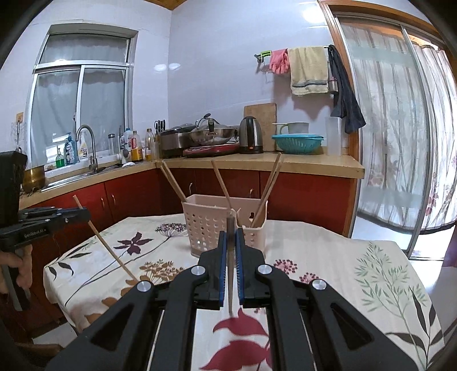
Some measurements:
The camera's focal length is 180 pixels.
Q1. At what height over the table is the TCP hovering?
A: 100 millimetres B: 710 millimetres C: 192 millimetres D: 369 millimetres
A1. C: 192 millimetres

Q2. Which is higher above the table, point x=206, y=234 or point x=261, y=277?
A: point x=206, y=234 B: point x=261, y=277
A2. B: point x=261, y=277

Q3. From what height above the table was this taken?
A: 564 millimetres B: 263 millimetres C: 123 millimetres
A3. B: 263 millimetres

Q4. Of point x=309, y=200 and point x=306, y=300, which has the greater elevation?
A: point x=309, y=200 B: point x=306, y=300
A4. B: point x=306, y=300

